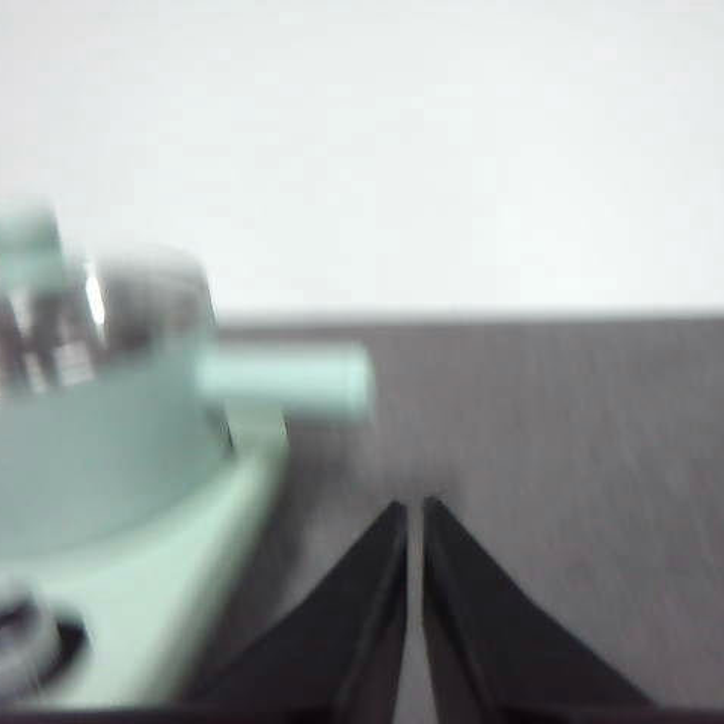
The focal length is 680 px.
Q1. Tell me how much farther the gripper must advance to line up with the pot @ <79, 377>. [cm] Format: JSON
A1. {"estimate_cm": 15.2}

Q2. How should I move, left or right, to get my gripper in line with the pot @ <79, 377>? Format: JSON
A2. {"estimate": "left"}

